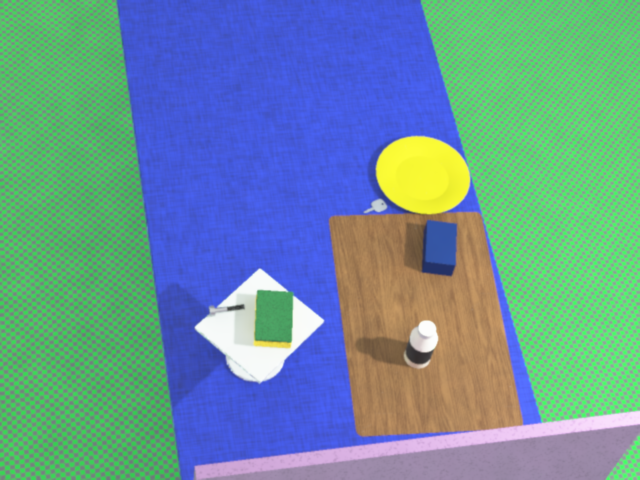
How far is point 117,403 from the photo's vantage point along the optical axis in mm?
3308

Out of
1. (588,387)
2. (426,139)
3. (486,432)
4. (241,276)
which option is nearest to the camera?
(486,432)

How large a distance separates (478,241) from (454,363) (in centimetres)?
27.4

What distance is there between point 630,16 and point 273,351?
7.528 ft

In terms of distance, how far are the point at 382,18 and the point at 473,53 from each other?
1161 millimetres

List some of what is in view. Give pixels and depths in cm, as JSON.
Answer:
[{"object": "sponge", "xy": [273, 319], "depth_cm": 233.0}, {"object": "plate", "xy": [423, 175], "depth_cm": 270.4}]

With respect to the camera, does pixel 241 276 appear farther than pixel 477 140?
No

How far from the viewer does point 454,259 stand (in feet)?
8.404

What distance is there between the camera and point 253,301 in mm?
2375

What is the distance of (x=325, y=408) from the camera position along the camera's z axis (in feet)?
7.915

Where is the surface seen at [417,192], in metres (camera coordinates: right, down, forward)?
(0.190, -0.093, 2.680)

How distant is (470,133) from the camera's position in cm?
387.4

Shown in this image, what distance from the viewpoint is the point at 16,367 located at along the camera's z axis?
3331 mm

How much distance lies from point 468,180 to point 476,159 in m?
1.145

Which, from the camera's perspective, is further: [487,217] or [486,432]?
[487,217]

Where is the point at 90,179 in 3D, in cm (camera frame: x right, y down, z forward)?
(-60.9, -16.1, 365.0)

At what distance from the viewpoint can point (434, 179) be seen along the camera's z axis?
2.702 meters

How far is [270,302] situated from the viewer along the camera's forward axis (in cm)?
234.7
